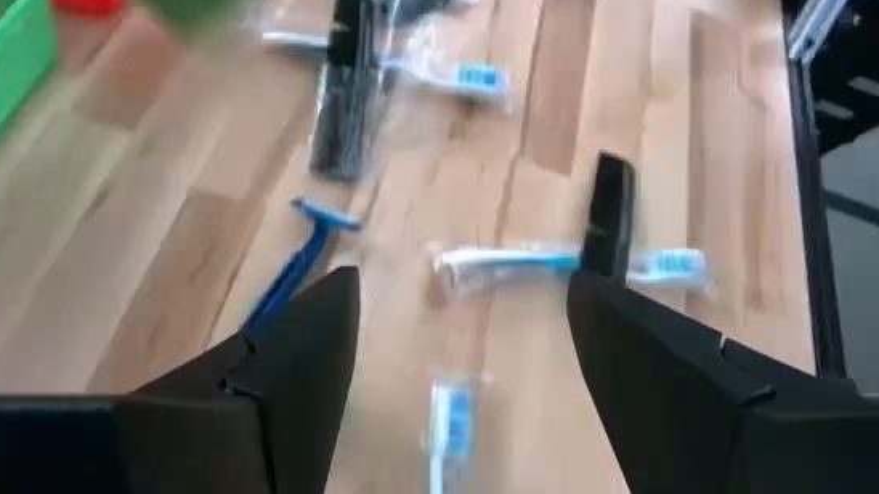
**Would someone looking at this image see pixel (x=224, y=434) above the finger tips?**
No.

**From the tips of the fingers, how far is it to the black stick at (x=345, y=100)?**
My estimate: 23.4 centimetres.

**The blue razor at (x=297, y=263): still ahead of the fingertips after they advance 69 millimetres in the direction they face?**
Yes.

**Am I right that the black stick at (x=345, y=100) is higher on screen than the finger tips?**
Yes.

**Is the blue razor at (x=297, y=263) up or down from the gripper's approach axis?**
It's down.

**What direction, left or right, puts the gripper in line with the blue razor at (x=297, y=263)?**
Going by the photo, left.

